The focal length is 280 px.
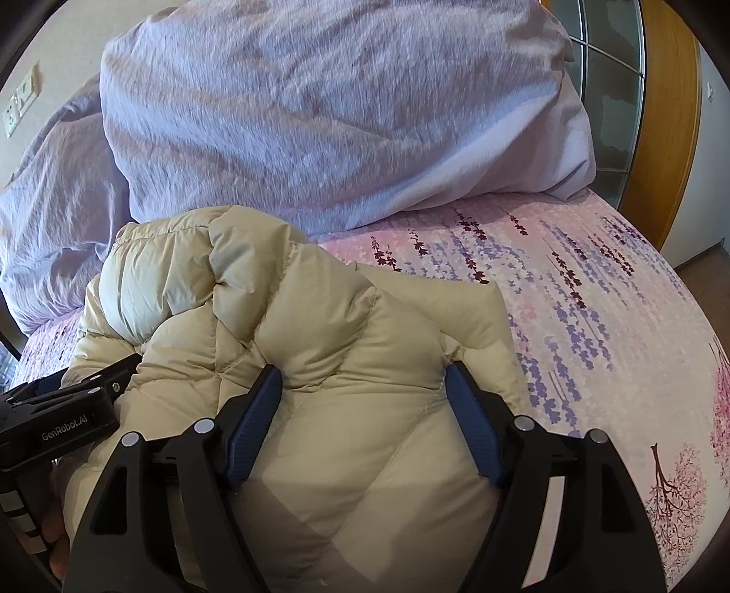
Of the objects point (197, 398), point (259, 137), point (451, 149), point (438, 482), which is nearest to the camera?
point (438, 482)

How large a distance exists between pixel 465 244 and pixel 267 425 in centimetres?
22.8

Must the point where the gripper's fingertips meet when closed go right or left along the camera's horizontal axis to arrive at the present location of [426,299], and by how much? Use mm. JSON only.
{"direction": "right", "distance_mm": 29}

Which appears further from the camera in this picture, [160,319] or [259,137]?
[259,137]

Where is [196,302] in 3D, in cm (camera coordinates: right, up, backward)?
(-7.7, -0.3, -11.4)

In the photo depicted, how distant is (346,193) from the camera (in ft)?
0.825

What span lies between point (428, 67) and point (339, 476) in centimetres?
27.7

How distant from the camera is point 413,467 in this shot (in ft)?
0.270

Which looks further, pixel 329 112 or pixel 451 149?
pixel 451 149

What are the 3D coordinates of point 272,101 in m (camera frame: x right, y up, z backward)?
(-0.075, 0.162, -0.183)

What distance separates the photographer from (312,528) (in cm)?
6.8

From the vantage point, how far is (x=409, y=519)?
68mm

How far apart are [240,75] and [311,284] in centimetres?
20.7

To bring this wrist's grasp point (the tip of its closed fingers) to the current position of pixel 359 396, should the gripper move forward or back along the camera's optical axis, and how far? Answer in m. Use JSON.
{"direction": "back", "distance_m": 0.027}

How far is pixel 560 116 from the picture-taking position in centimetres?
21.6

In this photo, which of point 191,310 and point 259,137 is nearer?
point 191,310

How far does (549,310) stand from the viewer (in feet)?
0.610

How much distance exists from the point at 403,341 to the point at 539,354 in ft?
0.401

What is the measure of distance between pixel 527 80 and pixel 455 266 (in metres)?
0.218

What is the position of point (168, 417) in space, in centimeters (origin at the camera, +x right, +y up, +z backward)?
(-8.1, -5.0, -8.8)

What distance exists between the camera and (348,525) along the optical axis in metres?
0.070

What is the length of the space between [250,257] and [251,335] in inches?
1.32

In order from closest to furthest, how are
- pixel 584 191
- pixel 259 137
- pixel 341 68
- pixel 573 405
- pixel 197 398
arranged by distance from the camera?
pixel 197 398 → pixel 573 405 → pixel 341 68 → pixel 259 137 → pixel 584 191

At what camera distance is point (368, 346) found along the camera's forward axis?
0.108 metres

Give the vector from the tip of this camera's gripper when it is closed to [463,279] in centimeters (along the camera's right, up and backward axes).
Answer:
(8.1, 5.1, -9.2)

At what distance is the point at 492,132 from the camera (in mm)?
219

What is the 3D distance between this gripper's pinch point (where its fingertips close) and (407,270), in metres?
0.129
